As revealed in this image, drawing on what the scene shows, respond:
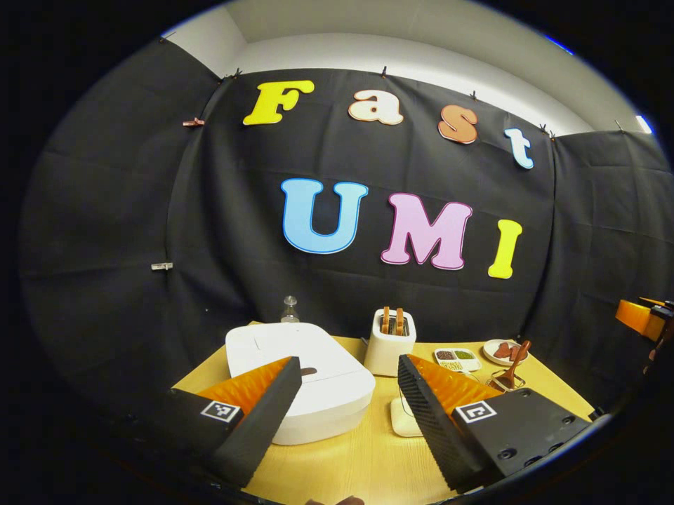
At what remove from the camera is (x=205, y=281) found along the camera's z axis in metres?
0.828

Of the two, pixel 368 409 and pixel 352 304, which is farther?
pixel 352 304

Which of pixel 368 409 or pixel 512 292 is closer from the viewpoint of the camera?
pixel 368 409

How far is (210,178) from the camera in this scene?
2.587ft

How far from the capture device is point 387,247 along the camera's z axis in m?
0.810

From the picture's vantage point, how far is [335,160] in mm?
796

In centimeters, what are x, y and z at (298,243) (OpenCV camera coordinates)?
(-14.5, -4.0, 82.6)

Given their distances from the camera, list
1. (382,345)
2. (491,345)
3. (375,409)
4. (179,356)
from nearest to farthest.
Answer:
1. (375,409)
2. (382,345)
3. (491,345)
4. (179,356)

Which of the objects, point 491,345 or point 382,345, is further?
point 491,345

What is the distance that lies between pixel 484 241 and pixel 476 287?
21.6cm

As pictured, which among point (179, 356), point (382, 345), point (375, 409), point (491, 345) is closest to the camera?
point (375, 409)

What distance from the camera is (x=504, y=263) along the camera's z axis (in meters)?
0.737

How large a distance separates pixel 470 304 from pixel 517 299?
9.89 inches

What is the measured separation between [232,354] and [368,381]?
0.871 ft

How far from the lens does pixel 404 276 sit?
814 mm

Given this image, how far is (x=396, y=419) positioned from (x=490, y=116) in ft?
4.763

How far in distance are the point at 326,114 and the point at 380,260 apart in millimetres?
717

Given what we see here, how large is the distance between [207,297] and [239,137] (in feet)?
2.599

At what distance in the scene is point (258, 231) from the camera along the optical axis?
0.827m

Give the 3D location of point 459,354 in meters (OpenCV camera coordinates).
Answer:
(0.420, 0.400, 0.615)

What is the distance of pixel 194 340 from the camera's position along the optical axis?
2.643ft

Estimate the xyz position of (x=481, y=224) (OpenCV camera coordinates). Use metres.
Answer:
(0.581, -0.135, 0.763)

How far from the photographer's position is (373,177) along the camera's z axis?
79.9 cm
